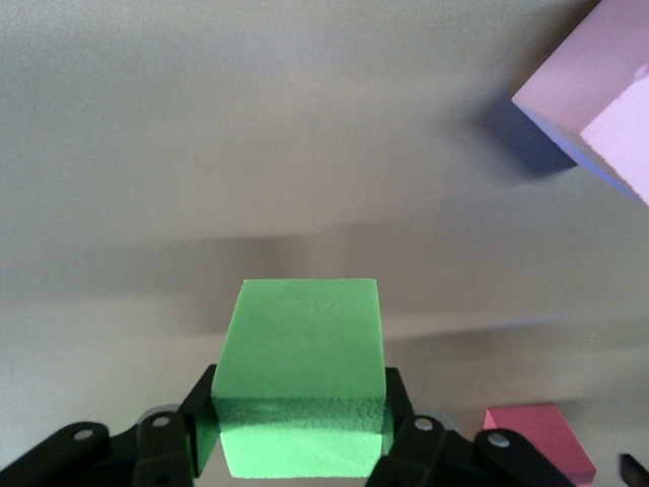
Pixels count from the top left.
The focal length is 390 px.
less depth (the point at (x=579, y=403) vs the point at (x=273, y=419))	the point at (x=273, y=419)
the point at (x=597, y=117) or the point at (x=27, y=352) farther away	the point at (x=27, y=352)
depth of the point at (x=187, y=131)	199 mm
